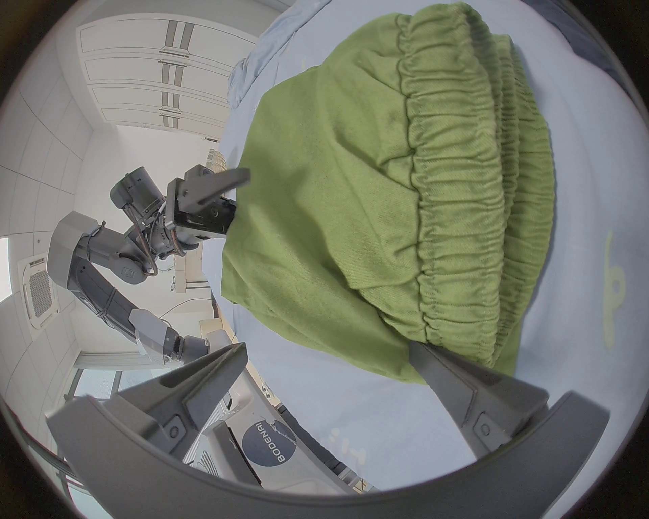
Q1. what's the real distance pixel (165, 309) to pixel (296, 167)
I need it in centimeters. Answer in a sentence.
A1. The direct distance between pixel (165, 309) and pixel (296, 167) works out to 361.6 centimeters.

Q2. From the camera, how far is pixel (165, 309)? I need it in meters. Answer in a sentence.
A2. The distance from the camera to pixel (165, 309) is 2.320 meters.

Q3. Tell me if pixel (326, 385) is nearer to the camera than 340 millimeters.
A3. Yes.

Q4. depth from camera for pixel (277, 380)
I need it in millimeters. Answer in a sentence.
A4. The camera sees pixel (277, 380) at a depth of 211 millimeters.

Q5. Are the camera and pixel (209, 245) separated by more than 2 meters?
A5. No.

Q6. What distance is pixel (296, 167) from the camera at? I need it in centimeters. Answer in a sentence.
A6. Pixel (296, 167) sits 12.7 centimeters from the camera.

